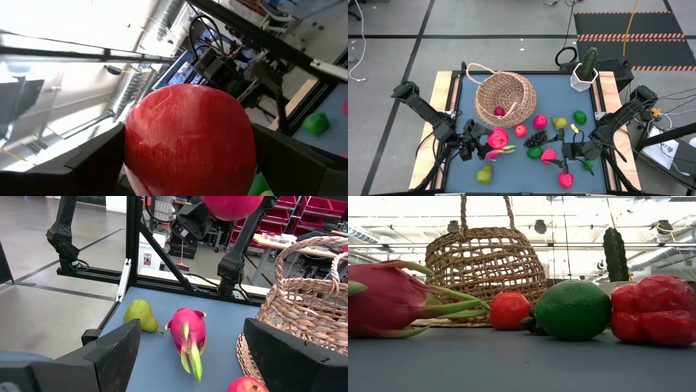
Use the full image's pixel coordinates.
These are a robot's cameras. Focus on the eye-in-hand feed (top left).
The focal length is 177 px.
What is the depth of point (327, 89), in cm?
56.0
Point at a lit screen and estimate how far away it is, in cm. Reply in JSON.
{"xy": [182, 68], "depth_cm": 168.6}
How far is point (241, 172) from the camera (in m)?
0.08
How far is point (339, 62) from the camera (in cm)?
57.5
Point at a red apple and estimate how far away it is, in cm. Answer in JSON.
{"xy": [190, 142], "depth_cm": 7.9}
